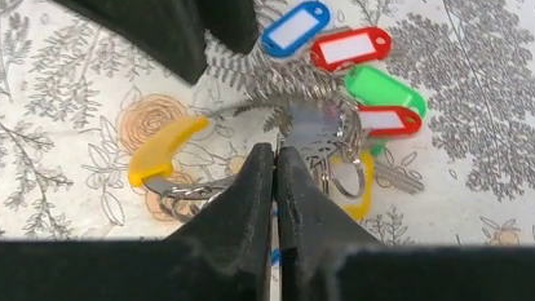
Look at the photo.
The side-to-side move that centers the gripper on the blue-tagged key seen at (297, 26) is one centimetre right.
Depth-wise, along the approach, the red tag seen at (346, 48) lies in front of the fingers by thirteen centimetres.
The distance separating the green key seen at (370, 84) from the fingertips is fifteen centimetres.
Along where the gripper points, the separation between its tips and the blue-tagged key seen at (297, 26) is fourteen centimetres.
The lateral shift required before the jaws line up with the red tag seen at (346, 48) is four centimetres right.
